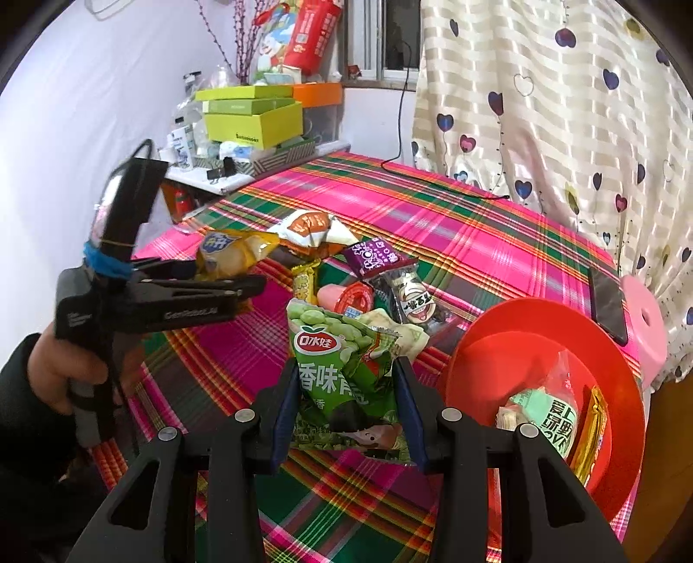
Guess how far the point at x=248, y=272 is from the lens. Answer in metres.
0.217 m
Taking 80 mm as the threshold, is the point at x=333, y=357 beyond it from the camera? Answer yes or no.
yes
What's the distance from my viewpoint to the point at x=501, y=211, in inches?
17.6 in
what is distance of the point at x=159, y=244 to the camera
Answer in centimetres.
36.1 cm
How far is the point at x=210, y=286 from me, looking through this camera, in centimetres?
16.6 cm
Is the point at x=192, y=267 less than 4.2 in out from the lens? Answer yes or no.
no
